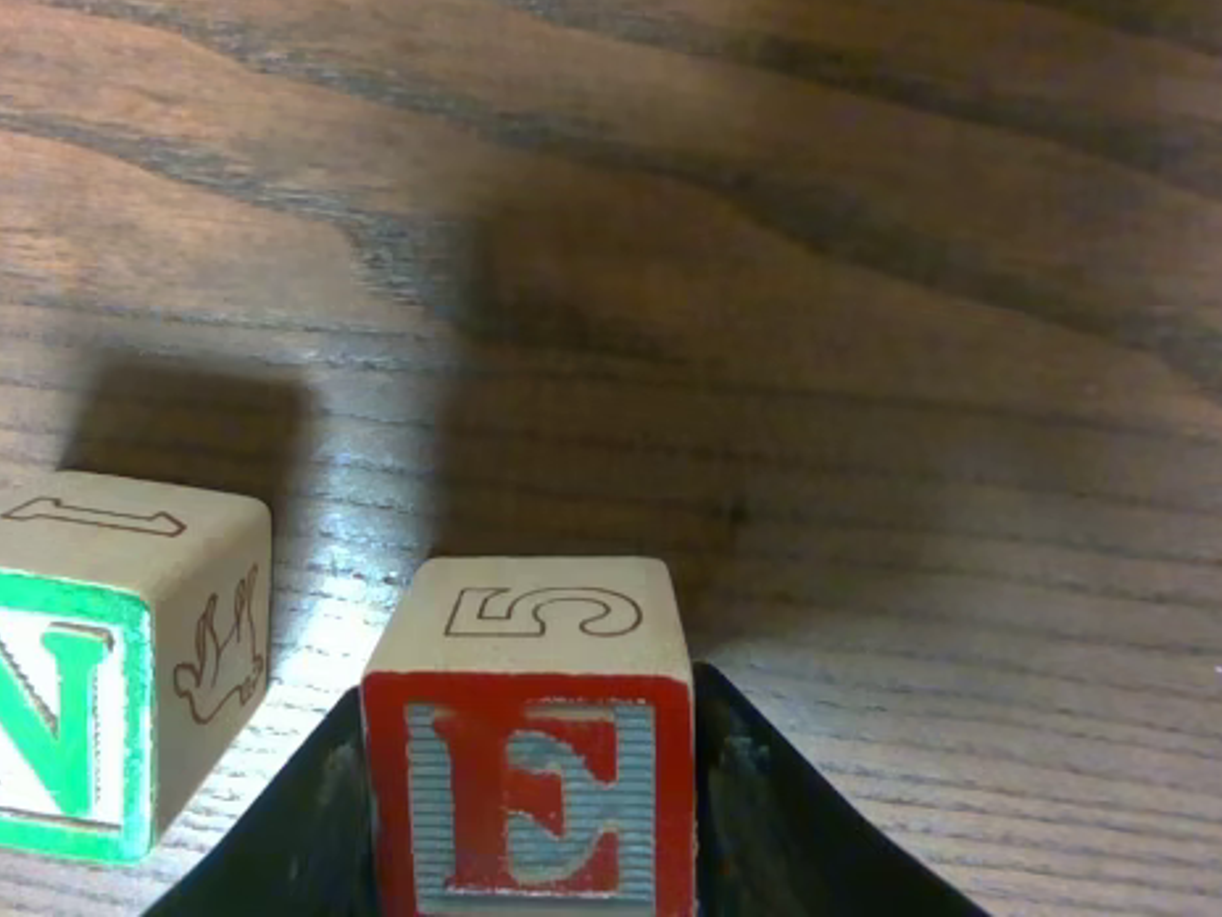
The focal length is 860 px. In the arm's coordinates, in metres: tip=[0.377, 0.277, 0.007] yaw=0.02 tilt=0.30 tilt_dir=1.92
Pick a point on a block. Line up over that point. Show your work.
Block: pixel (64, 612)
Spot straight below the gripper: (508, 752)
Gap right in the image ≈ -0.040 m
Gap up in the image ≈ 0.020 m
Image right, in the arm's axes = (cos(yaw), sin(yaw)) = (cos(0.02), sin(0.02)) = (1.000, 0.020)
Image up, in the arm's axes = (-sin(yaw), cos(yaw)) = (-0.020, 1.000)
Move = gap right · image right + gap up · image up = -0.040 · (1.000, 0.020) + 0.020 · (-0.020, 1.000) = (-0.040, 0.019) m
Target = tip + move = (0.377, 0.277) + (-0.040, 0.019) = (0.337, 0.296) m
Length of the move = √((-0.040)² + 0.019²) = 0.044 m
Lined up already (within 0.02 m)? 0.044 ≥ 0.02, so no
